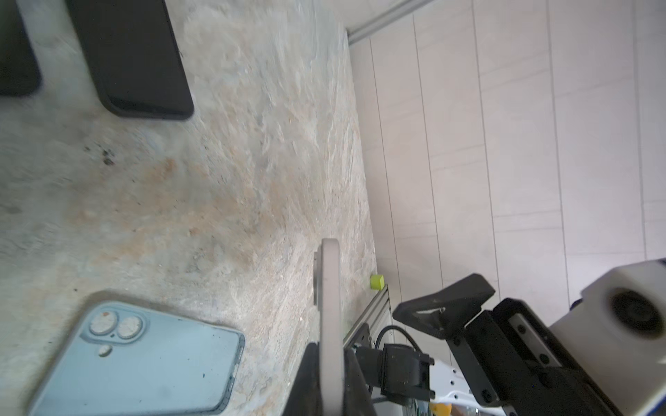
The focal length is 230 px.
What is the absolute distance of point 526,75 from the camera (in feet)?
1.759

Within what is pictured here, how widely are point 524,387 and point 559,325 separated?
4.6 centimetres

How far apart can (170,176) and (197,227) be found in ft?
0.169

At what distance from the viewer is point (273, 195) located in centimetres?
34.0

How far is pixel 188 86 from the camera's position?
233mm

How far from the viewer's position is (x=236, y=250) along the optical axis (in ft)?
0.907

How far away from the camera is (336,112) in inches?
21.73

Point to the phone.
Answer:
[330,306]

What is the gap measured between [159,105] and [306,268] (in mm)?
279

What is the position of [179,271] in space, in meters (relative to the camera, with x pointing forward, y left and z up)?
(0.220, 0.135, -0.044)

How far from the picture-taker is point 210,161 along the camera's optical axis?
25.8 centimetres

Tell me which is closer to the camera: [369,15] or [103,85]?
[103,85]

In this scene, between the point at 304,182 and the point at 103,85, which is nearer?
the point at 103,85

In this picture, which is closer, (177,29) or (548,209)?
(177,29)

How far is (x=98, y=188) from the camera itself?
0.176 metres

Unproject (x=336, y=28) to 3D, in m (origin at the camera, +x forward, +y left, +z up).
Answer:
(0.596, -0.040, 0.463)

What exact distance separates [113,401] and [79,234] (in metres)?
0.118

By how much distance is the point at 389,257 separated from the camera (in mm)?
752
